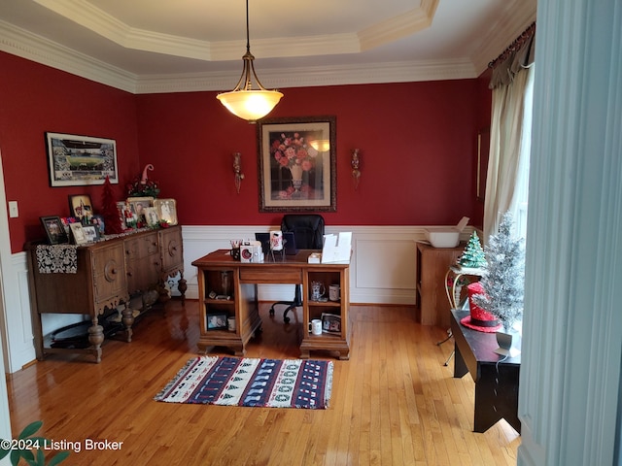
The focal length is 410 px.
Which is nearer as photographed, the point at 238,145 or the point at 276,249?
the point at 276,249

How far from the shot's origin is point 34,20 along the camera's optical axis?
10.2 ft

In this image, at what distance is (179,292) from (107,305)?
1.69 metres

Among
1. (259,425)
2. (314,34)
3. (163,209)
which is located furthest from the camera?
(163,209)

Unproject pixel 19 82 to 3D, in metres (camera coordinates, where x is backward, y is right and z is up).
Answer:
(-3.38, -2.42, 1.26)

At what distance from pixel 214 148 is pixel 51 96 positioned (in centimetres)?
176

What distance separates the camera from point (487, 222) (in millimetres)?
3537

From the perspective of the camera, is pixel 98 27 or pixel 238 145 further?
pixel 238 145

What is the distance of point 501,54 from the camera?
341 centimetres

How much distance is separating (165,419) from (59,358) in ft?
5.16

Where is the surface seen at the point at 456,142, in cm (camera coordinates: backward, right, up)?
(-458, 163, 102)

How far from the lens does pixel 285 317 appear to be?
4332 mm

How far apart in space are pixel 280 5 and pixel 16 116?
236 cm

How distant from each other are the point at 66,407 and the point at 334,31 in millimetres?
3862

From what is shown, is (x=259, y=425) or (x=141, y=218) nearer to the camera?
(x=259, y=425)

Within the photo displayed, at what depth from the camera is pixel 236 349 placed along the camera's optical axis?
139 inches

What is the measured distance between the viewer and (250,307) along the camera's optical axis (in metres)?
3.81

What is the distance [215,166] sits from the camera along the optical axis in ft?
16.5

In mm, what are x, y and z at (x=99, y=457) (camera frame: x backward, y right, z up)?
(-2283, -1185, -1261)

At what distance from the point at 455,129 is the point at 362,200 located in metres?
1.30

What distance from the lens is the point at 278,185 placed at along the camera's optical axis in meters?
4.91

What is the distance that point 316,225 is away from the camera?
180 inches

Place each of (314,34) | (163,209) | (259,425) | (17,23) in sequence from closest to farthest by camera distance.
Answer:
(259,425)
(17,23)
(314,34)
(163,209)
